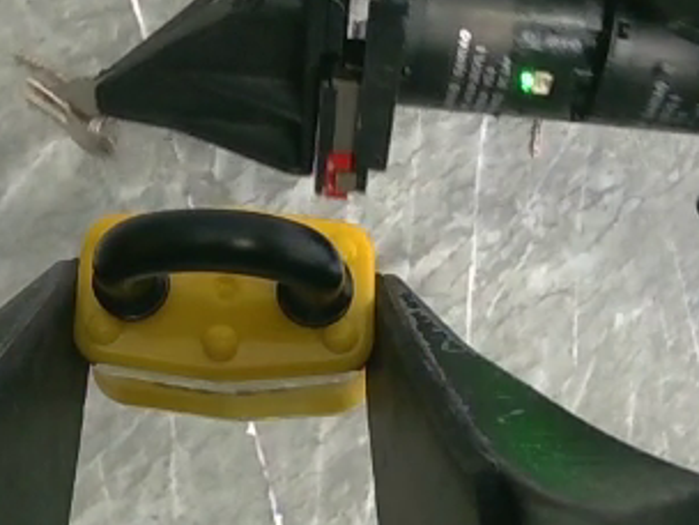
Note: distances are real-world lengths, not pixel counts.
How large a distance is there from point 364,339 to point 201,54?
0.166m

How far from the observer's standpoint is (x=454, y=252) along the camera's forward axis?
1.459ft

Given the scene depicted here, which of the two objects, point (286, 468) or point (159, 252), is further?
point (286, 468)

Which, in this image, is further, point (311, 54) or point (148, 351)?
point (311, 54)

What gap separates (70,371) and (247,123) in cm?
17.9

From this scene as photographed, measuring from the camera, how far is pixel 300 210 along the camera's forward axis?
393 millimetres

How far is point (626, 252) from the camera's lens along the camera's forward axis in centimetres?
51.5

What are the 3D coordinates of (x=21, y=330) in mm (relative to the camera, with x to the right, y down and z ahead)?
(-40, 8, 108)

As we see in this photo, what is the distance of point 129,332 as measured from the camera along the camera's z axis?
129 mm

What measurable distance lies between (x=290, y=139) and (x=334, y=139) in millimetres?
27

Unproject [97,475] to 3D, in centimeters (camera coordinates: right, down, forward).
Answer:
(-9.9, 8.3, 35.3)

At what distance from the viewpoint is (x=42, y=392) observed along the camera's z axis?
4.23 inches

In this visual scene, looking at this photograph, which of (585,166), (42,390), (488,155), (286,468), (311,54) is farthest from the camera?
(585,166)

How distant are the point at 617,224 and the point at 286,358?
1.349 ft

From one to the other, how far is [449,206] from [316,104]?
0.594 feet

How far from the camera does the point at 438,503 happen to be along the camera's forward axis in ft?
0.273

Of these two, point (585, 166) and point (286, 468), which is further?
point (585, 166)

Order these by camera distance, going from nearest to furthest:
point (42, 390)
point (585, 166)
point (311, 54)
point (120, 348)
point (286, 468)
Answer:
point (42, 390) < point (120, 348) < point (311, 54) < point (286, 468) < point (585, 166)

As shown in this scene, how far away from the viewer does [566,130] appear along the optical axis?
0.482 meters

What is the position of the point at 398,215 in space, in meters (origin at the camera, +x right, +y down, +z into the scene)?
(0.022, -0.023, 0.424)

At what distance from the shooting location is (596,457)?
3.06 inches

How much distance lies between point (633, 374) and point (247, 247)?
0.451 metres

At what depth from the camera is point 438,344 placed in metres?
0.110
